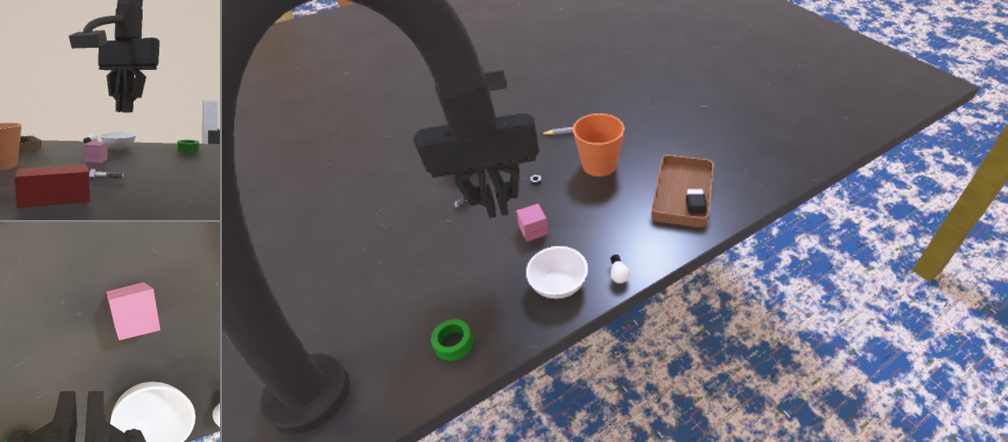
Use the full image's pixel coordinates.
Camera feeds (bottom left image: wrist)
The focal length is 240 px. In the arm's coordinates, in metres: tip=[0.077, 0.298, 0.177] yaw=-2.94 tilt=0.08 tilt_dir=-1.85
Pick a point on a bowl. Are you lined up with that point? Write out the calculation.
Bowl: pixel (155, 412)
Going straight down, the gripper lands at: (85, 346)
Offset right in the image ≈ 0.075 m
Offset up in the image ≈ -0.079 m
Image right, in the arm's axes = (cos(yaw), sin(yaw)) = (cos(-2.94), sin(-2.94)) = (-0.980, -0.200)
Image up, in the arm's axes = (-sin(yaw), cos(yaw)) = (0.200, -0.980)
Move = offset right × image right + offset up × image up = 0.075 × (-0.980, -0.200) + (-0.079) × (0.200, -0.980) = (-0.089, 0.062) m
Goal = tip + move = (0.077, 0.298) + (-0.089, 0.062) = (-0.012, 0.360) m
Length of the move = √((-0.089)² + 0.062²) = 0.108 m
Lined up (within 0.02 m)? 0.108 ≥ 0.02, so no
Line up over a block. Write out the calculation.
Block: pixel (134, 310)
Going straight down, the gripper lands at: (85, 346)
Offset right in the image ≈ 0.040 m
Offset up in the image ≈ 0.045 m
Image right, in the arm's axes = (cos(yaw), sin(yaw)) = (cos(-2.94), sin(-2.94)) = (-0.980, -0.200)
Image up, in the arm's axes = (-sin(yaw), cos(yaw)) = (0.200, -0.980)
Move = offset right × image right + offset up × image up = 0.040 × (-0.980, -0.200) + 0.045 × (0.200, -0.980) = (-0.030, -0.052) m
Goal = tip + move = (0.077, 0.298) + (-0.030, -0.052) = (0.047, 0.246) m
Length of the move = √((-0.030)² + (-0.052)²) = 0.060 m
Lined up already (within 0.02 m)? 0.060 ≥ 0.02, so no
